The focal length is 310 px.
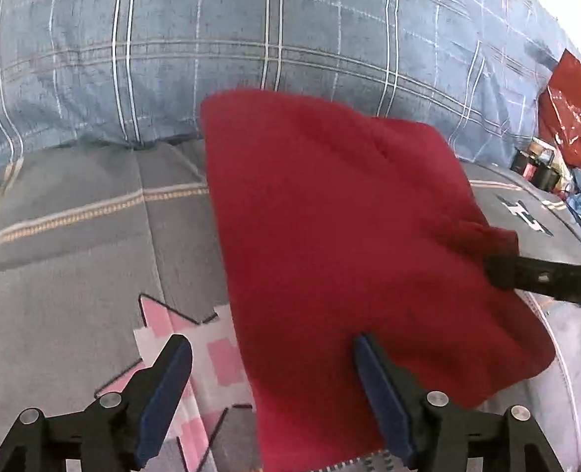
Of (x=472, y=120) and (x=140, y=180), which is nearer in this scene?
(x=140, y=180)

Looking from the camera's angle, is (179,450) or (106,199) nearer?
(179,450)

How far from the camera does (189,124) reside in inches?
12.14

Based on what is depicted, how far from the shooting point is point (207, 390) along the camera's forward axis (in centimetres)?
14.4

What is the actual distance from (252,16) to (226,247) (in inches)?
10.65

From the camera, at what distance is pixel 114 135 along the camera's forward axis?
11.07 inches

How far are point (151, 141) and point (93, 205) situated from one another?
10.6 cm

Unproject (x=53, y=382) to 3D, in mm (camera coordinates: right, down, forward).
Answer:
(-129, 79, 117)

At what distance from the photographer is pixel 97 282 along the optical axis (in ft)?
0.548

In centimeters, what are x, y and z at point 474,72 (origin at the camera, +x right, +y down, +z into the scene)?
(29.7, -26.3, 37.5)

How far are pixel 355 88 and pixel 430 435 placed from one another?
0.359 meters

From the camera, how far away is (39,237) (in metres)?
0.176

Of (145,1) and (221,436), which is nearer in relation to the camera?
(221,436)

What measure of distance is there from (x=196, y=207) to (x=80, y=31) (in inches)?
9.21

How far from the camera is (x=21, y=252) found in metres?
0.162

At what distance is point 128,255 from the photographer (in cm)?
18.6

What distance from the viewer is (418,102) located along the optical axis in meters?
0.362

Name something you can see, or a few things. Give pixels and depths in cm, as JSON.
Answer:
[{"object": "large blue plaid pillow", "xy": [219, 35], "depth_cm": 26.5}, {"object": "grey quilt", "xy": [34, 267], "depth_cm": 15.8}]
